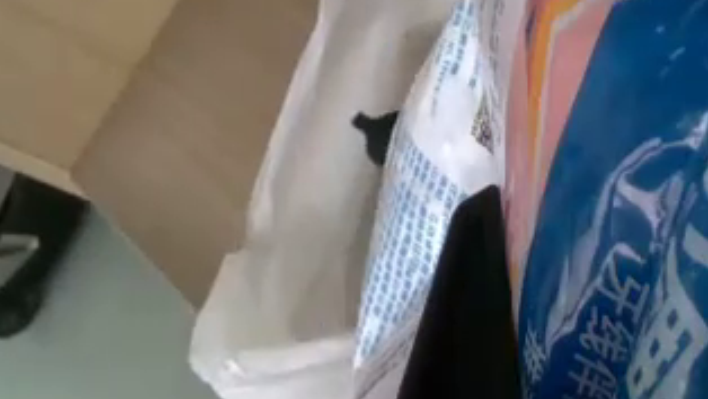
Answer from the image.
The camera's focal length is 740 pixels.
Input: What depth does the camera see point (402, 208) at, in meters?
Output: 0.150 meters
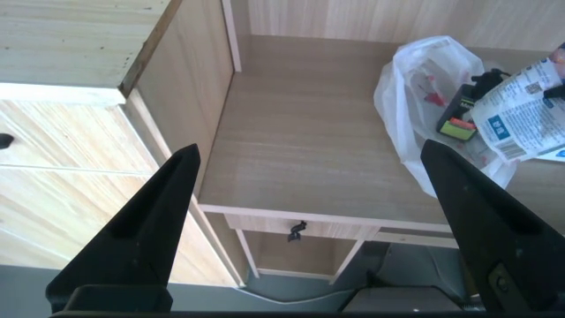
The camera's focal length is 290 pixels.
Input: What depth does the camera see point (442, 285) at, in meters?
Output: 1.048 meters
